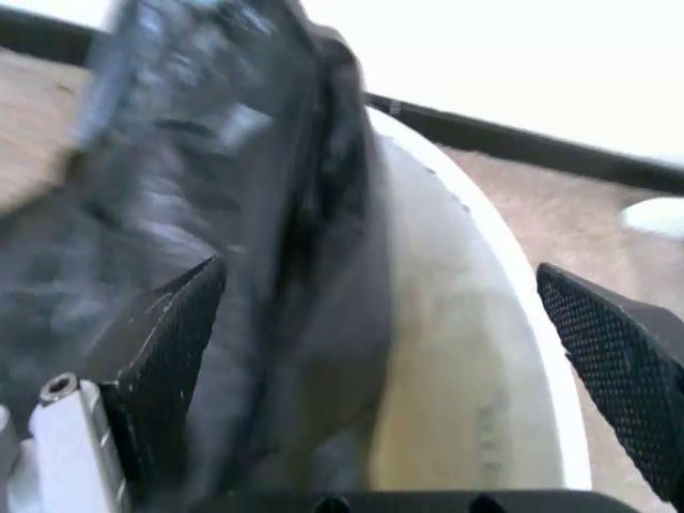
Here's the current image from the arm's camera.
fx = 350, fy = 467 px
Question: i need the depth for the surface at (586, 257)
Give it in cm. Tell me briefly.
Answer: The camera is 58.1cm from the surface at (586, 257).

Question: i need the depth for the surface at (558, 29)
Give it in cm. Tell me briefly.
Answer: The camera is 42.7cm from the surface at (558, 29).

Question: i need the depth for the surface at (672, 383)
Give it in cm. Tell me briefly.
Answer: The camera is 7.2cm from the surface at (672, 383).

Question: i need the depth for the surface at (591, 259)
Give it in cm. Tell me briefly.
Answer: The camera is 58.1cm from the surface at (591, 259).

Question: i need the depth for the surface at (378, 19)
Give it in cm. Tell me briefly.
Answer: The camera is 42.4cm from the surface at (378, 19).

